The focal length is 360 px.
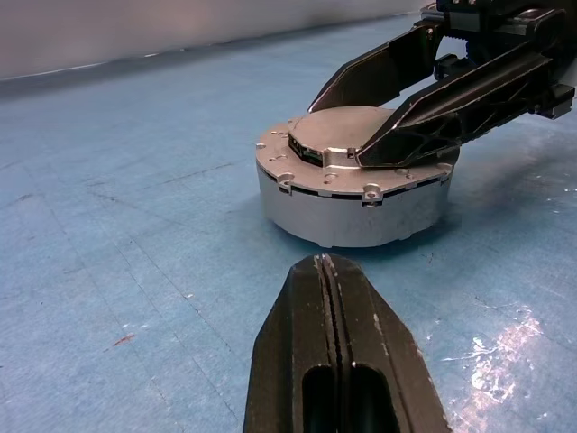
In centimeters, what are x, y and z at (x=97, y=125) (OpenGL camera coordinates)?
(-17.7, 8.5, -32.7)

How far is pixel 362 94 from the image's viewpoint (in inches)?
7.48

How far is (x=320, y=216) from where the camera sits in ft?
0.48

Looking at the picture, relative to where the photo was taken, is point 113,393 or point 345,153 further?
point 345,153

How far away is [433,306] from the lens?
13.8cm

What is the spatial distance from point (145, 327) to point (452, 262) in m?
0.13

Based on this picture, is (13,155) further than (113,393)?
Yes

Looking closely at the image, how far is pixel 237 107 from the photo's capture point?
0.35 metres

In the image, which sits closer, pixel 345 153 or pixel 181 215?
pixel 345 153

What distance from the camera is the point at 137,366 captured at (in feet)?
0.41

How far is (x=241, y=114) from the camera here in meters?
0.33

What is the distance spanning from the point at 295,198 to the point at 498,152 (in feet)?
0.58

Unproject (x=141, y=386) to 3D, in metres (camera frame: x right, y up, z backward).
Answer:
(-0.049, -0.056, -0.118)

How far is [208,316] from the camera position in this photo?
0.14m

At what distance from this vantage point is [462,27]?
17.0 centimetres

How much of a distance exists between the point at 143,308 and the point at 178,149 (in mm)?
159

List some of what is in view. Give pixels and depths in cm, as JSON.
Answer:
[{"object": "motor housing", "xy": [352, 203], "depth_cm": 13.9}]

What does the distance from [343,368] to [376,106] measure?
0.17 metres
